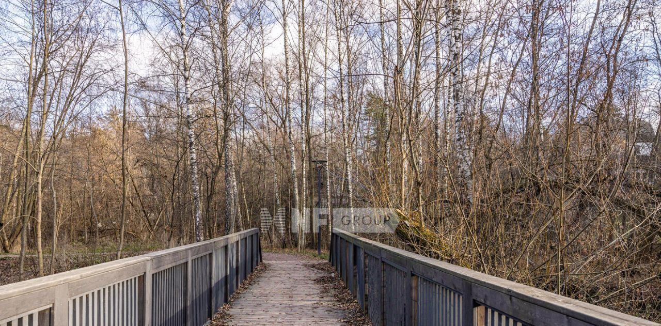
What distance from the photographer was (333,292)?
27.9 ft

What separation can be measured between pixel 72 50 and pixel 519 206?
45.8 ft

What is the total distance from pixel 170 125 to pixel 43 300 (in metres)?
24.2

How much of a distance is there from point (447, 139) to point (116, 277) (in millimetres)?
6052

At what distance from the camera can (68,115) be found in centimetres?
1499

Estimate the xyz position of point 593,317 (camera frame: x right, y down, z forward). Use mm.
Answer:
(879, 516, 1469)

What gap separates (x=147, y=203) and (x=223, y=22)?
17.3 meters

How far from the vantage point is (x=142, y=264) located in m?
3.54

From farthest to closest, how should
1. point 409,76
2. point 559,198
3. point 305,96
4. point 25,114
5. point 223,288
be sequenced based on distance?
point 305,96 > point 25,114 > point 409,76 > point 223,288 > point 559,198

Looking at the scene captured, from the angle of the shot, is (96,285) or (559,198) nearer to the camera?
(96,285)

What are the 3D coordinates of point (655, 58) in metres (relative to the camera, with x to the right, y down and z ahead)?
(5.54, -1.79, 7.48)

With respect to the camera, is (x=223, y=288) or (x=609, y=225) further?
(x=223, y=288)

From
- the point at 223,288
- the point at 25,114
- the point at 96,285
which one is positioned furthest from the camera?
the point at 25,114

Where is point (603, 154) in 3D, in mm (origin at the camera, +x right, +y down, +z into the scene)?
(3561, -108, 5723)

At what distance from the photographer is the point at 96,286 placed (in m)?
2.71

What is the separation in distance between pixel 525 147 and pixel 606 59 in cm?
169

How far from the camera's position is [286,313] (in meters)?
6.57

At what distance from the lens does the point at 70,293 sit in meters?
2.39

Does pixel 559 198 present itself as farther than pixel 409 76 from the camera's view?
No

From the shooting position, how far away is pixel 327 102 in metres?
23.8

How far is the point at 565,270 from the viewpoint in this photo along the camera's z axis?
5.66 m

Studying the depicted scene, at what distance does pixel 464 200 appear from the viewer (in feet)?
21.0

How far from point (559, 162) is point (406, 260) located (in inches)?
151
